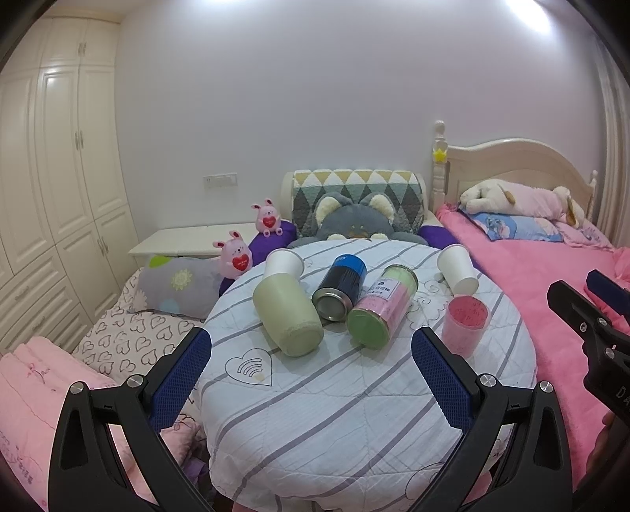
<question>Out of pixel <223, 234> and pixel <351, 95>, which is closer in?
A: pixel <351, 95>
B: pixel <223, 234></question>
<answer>A</answer>
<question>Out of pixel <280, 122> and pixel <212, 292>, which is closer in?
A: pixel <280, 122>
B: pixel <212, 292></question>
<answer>B</answer>
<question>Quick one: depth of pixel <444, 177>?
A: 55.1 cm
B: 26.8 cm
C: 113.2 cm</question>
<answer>C</answer>
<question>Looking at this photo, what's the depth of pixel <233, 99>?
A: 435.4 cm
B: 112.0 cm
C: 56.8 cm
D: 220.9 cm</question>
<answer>B</answer>
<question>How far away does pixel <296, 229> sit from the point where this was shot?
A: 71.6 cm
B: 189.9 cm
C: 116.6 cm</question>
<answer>C</answer>
